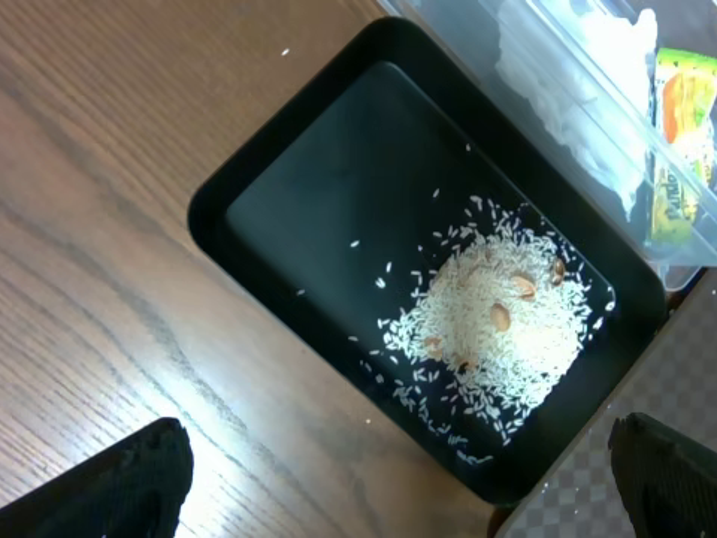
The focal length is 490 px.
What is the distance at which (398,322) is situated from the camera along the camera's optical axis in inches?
12.83

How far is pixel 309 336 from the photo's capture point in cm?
31.8

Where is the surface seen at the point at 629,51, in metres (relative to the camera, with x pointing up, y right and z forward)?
(0.154, 0.192, 0.327)

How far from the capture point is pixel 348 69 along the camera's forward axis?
316 millimetres

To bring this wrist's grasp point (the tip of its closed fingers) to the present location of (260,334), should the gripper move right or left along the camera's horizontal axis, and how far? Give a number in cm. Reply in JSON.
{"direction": "left", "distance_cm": 6.9}

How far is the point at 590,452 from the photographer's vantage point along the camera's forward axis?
339 mm

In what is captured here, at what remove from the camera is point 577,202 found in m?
0.317

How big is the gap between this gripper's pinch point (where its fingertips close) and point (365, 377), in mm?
229

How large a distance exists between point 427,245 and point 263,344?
0.415ft

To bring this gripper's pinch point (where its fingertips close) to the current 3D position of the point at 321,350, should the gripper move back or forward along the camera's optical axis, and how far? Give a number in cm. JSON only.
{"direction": "forward", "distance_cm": 22.4}

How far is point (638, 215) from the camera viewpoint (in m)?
0.325

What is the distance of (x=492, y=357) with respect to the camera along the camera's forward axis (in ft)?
1.091

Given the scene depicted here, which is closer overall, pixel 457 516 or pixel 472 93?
pixel 472 93

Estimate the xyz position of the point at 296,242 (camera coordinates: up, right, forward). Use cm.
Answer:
(1.7, -4.0, 32.1)

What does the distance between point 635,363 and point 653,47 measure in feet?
0.740

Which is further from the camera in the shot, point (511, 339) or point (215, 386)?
point (511, 339)

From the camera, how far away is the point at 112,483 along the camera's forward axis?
75 millimetres

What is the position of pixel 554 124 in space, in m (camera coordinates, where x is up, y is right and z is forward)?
(0.095, 0.130, 0.311)

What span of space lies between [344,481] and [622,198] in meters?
0.270

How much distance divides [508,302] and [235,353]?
0.613 ft

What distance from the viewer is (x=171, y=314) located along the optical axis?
31.1 cm

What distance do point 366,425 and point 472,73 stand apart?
0.237m

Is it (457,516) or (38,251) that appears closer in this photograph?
(38,251)

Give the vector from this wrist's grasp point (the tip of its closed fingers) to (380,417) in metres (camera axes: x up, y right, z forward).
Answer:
(-0.065, 0.008, 0.229)

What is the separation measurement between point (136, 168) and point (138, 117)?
0.032 meters
